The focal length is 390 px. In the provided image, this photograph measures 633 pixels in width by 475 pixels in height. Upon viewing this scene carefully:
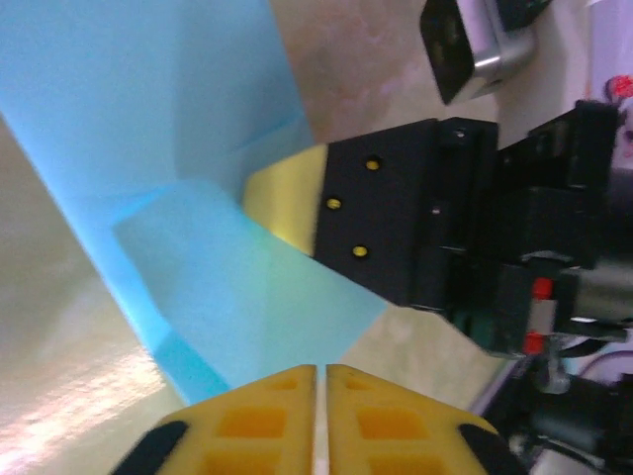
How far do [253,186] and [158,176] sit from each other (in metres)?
0.033

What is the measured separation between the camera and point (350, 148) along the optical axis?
120 mm

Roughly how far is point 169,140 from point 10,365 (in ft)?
0.258

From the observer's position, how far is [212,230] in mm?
141

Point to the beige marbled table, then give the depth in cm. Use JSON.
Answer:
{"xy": [59, 337], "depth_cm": 11.1}

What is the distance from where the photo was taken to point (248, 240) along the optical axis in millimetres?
152

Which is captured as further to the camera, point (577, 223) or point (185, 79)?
point (185, 79)

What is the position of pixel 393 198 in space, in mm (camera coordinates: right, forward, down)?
(24, 120, -12)

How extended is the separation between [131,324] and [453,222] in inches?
4.28

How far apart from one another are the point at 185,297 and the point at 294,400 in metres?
0.078

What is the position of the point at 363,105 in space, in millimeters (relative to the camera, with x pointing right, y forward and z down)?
(23, 191, -65)

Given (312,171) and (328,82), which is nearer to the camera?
(312,171)

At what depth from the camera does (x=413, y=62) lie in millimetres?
216

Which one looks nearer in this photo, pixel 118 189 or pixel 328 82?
pixel 118 189

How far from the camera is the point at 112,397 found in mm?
123

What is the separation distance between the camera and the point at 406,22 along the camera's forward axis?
0.208 metres

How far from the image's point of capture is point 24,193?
10.3 centimetres

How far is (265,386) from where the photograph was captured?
77 millimetres
